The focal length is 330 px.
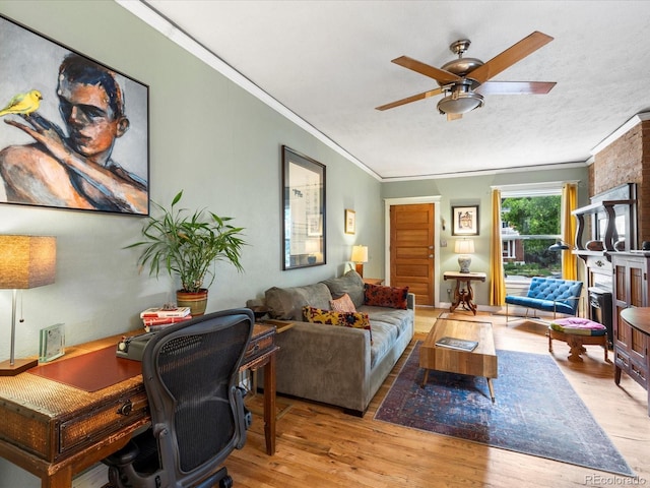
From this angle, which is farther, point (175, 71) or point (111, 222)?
point (175, 71)

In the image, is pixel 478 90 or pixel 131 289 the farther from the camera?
pixel 478 90

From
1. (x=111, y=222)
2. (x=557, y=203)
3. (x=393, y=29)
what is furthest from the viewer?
(x=557, y=203)

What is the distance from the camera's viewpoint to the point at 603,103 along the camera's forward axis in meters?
3.22

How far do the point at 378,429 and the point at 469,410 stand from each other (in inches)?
31.2

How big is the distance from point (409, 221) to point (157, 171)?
5.43 meters

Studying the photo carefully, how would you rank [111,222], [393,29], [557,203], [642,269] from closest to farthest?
[111,222] < [393,29] < [642,269] < [557,203]

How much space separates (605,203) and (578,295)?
1.53 metres

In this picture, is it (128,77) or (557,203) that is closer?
(128,77)

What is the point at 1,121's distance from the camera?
1328 mm

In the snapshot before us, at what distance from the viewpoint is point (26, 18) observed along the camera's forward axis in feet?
4.63

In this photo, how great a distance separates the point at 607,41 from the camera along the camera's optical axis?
2.21m

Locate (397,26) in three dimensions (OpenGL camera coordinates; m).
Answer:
(0.46, 1.37, -2.06)

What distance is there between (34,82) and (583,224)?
20.7 ft

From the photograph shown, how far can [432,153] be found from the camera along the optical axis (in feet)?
16.2

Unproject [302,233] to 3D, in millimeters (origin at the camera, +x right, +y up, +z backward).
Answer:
(-256, 119, -3658)

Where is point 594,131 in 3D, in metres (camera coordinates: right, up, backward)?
(3.30, 1.37, -4.00)

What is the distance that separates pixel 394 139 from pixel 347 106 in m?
1.26

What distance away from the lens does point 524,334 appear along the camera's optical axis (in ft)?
14.9

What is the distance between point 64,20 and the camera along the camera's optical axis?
155 centimetres

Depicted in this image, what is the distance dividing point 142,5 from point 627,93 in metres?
3.99

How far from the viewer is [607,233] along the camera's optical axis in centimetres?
401

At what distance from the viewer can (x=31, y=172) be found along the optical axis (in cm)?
142
